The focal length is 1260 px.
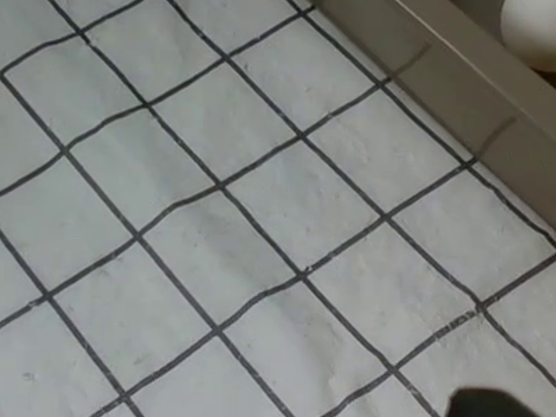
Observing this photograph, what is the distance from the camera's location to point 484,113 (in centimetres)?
44.9

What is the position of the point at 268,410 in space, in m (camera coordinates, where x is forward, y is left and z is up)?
(0.424, 0.003, -0.067)

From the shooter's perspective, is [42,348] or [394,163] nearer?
[42,348]

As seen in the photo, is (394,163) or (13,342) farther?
(394,163)

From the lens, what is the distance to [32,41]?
1.674 feet

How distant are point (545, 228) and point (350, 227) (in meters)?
0.069

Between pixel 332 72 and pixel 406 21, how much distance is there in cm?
6.1

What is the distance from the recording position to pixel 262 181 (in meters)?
0.476

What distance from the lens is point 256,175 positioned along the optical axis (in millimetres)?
477

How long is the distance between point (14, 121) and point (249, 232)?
105 mm

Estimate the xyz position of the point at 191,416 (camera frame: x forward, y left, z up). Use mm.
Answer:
(422, 29, -69)

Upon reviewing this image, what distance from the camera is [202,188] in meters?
0.473

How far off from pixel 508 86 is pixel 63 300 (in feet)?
0.556

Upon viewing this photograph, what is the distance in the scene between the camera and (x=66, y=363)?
43.0cm

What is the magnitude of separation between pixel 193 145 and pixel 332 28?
8.3 cm

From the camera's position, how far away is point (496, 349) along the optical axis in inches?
17.41

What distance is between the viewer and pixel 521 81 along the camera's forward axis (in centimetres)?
39.2

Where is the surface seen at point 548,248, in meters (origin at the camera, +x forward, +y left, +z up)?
(0.466, -0.096, -0.014)

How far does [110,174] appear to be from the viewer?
18.69 inches

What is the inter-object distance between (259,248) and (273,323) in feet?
0.102
